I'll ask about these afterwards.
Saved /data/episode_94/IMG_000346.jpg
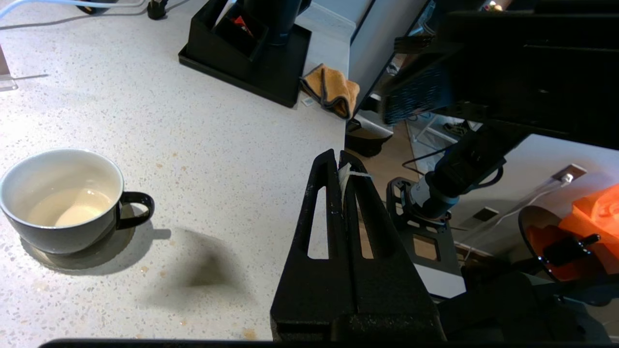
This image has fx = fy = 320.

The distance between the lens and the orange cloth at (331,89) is 692 millimetres.
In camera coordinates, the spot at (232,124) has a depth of 553 millimetres.
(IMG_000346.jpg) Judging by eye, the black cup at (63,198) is 311 millimetres from the camera.
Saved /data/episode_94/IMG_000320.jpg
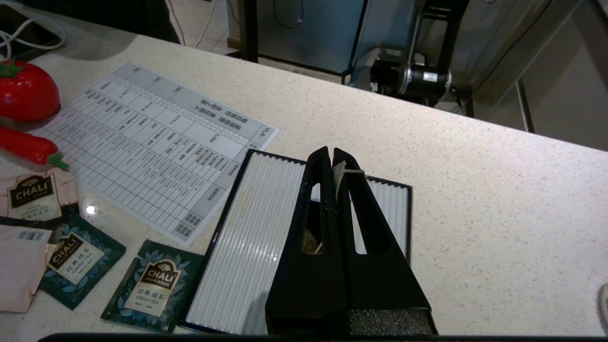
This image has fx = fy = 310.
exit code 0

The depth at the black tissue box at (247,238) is 202 millimetres.
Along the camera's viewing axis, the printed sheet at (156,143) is 420 millimetres out.
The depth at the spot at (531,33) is 1231 millimetres.
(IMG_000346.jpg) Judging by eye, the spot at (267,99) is 639 millimetres from the camera.
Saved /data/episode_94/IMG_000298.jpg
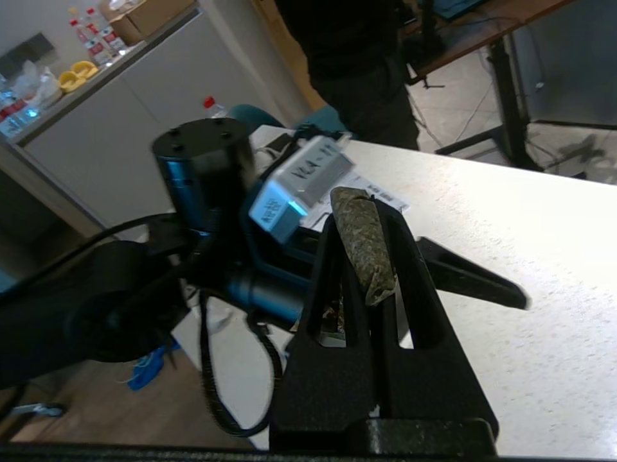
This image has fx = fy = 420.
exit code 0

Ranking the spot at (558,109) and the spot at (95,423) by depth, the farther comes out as the spot at (95,423).
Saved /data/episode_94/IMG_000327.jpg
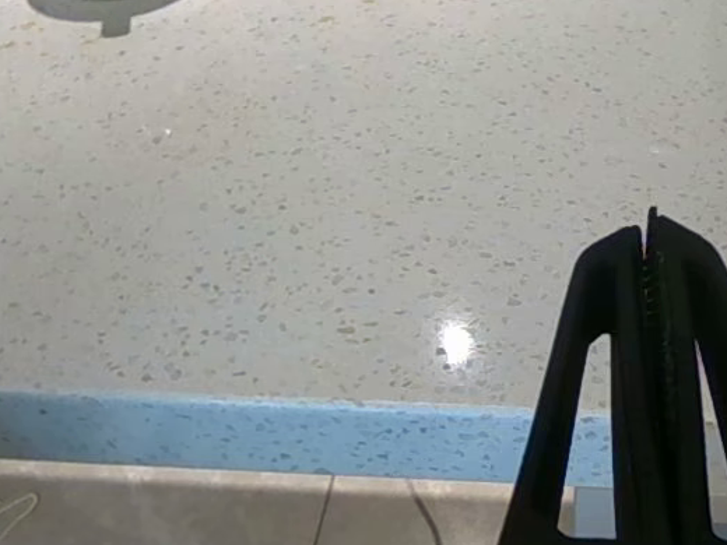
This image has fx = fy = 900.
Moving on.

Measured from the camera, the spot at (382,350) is 314 millimetres away.
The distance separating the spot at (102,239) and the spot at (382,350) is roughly 126 millimetres.
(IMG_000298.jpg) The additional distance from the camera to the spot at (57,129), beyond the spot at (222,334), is 1225 millimetres.
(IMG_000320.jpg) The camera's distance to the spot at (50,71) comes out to 475 millimetres.
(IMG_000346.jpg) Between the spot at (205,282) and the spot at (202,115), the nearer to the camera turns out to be the spot at (205,282).
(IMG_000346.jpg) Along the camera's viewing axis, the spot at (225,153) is 507 millimetres out.
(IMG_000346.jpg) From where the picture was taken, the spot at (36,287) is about 306 millimetres away.
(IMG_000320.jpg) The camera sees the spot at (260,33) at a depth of 1659 millimetres.
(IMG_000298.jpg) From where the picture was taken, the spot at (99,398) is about 2361 millimetres away.
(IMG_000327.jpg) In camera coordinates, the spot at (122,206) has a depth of 390 millimetres.
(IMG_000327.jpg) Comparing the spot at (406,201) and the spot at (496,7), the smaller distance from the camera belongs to the spot at (406,201).
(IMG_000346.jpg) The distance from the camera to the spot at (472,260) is 1746 millimetres.
